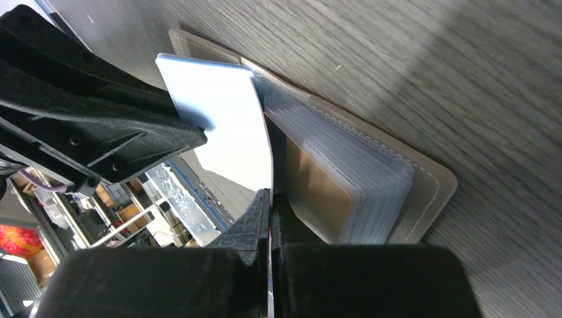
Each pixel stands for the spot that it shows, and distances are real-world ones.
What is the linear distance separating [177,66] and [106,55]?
0.908 feet

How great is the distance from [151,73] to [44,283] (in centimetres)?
404.1

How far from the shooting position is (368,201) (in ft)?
0.295

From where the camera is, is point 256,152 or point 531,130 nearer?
point 531,130

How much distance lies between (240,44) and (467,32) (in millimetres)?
90

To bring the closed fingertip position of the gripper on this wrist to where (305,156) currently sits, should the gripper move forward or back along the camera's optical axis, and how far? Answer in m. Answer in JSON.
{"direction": "back", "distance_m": 0.046}

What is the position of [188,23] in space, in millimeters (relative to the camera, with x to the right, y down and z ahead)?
(-48, -74, 152)

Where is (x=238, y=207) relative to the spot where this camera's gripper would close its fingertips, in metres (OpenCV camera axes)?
(-0.036, 0.027, 0.139)

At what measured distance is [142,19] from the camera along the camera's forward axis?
19.7 cm

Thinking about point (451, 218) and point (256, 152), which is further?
point (256, 152)

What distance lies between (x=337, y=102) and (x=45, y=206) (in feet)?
14.482

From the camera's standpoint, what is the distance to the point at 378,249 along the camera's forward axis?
0.035 metres

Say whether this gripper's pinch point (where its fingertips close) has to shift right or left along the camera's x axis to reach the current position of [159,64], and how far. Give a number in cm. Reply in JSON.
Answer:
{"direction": "left", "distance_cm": 6.0}

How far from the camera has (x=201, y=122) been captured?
0.573 feet

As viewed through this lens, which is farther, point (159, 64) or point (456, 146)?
point (159, 64)

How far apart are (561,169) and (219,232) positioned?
0.425 metres

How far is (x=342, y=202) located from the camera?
9.5 cm

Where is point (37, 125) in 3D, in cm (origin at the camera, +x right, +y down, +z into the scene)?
(-13.5, -2.1, 15.9)

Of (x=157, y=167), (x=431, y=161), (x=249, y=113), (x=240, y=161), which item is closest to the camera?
(x=431, y=161)

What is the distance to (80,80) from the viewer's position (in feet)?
0.544

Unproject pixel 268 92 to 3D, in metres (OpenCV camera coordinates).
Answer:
(-0.004, -0.031, 0.125)

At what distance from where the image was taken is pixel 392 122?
0.295 feet

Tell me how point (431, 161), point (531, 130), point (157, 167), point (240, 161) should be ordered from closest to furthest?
point (531, 130) < point (431, 161) < point (240, 161) < point (157, 167)

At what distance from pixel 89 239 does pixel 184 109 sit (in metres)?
4.048

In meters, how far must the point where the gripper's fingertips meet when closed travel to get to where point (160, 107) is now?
0.091

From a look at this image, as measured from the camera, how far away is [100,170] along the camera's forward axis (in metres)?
0.185

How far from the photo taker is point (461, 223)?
0.092m
